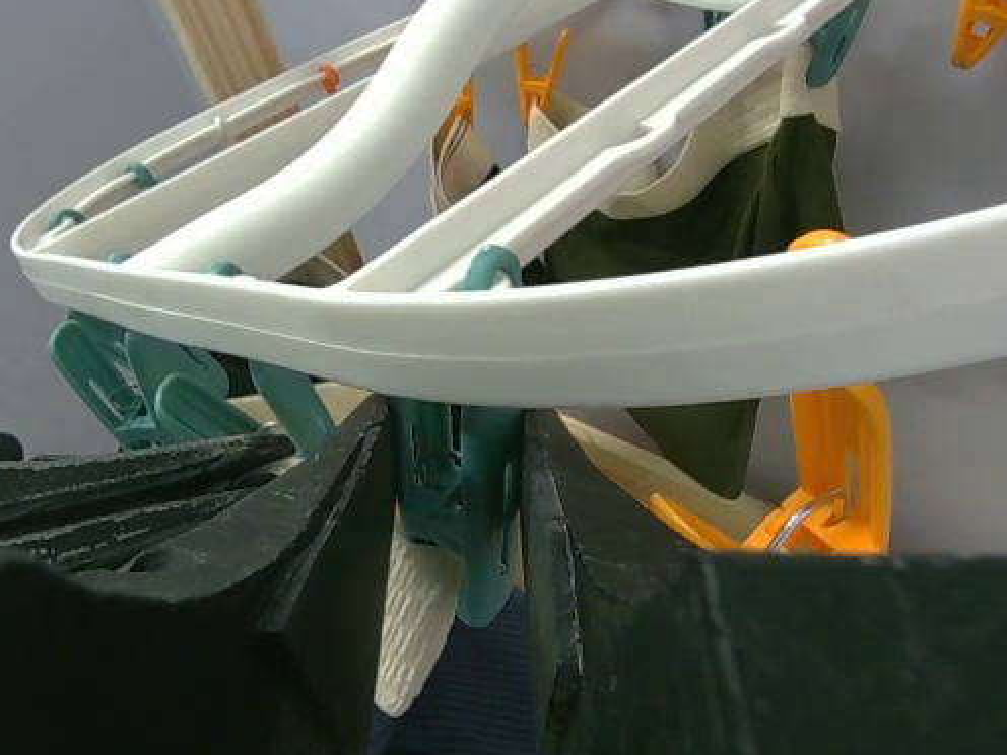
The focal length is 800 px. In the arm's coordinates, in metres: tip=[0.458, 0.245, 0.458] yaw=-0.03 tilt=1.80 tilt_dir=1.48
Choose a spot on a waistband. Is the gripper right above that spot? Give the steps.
Waistband: at (411, 636)
Going straight down, the gripper lands at: (458, 415)
Error right in the image ~ -0.018 m
Error up in the image ~ -0.022 m
Image right, in the arm's axes = (cos(yaw), sin(yaw)) = (cos(-0.03), sin(-0.03)) = (1.000, -0.030)
Image up, in the arm's axes = (-sin(yaw), cos(yaw)) = (0.030, 1.000)
Move = error right * image right + error up * image up = -0.018 * (1.000, -0.030) + (-0.022) * (0.030, 1.000) = (-0.019, -0.021) m
Goal = tip + move = (0.458, 0.245) + (-0.019, -0.021) = (0.439, 0.224) m
Distance to move = sqrt((-0.019)**2 + (-0.021)**2) = 0.028 m
Lined up (within 0.02 m)? 0.028 >= 0.02, so no
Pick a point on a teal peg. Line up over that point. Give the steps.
Teal peg: at (474, 514)
Going straight down, the gripper lands at: (458, 415)
Error right in the image ~ 0.003 m
Error up in the image ~ -0.018 m
Image right, in the arm's axes = (cos(yaw), sin(yaw)) = (cos(-0.03), sin(-0.03)) = (1.000, -0.030)
Image up, in the arm's axes = (-sin(yaw), cos(yaw)) = (0.030, 1.000)
Move = error right * image right + error up * image up = 0.003 * (1.000, -0.030) + (-0.018) * (0.030, 1.000) = (0.002, -0.018) m
Goal = tip + move = (0.458, 0.245) + (0.002, -0.018) = (0.460, 0.227) m
Distance to move = sqrt(0.002**2 + (-0.018)**2) = 0.018 m
Already lined up (within 0.02 m)? 0.018 < 0.02, so yes
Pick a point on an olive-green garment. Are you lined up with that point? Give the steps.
Olive-green garment: at (713, 240)
Going straight down, the gripper lands at: (458, 415)
Error right in the image ~ 0.092 m
Error up in the image ~ 0.272 m
Image right, in the arm's axes = (cos(yaw), sin(yaw)) = (cos(-0.03), sin(-0.03)) = (1.000, -0.030)
Image up, in the arm's axes = (-sin(yaw), cos(yaw)) = (0.030, 1.000)
Move = error right * image right + error up * image up = 0.092 * (1.000, -0.030) + 0.272 * (0.030, 1.000) = (0.100, 0.269) m
Goal = tip + move = (0.458, 0.245) + (0.100, 0.269) = (0.558, 0.514) m
Distance to move = sqrt(0.100**2 + 0.269**2) = 0.287 m
Lined up (within 0.02 m)? 0.287 >= 0.02, so no
